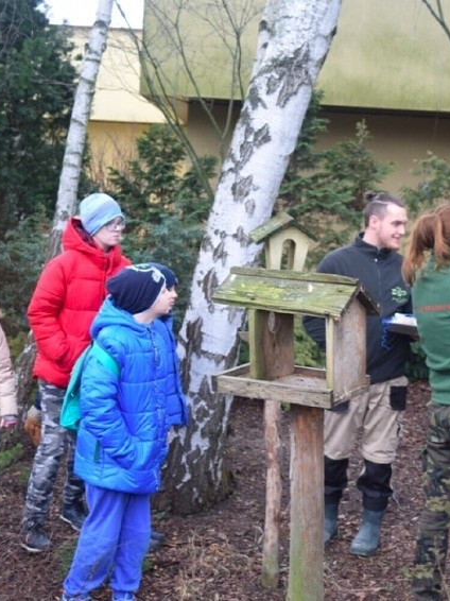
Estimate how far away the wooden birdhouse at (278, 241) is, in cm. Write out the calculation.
Opposite edges: (267, 220), (302, 270)
True size ~ 29.6 cm
Apparent size = sqrt((302 - 267)**2 + (270 - 220)**2) = 61 px
Focal length ~ 900 px
Distance = focal length * true size / apparent size = 900 * 29.6 / 61 = 436.7 cm
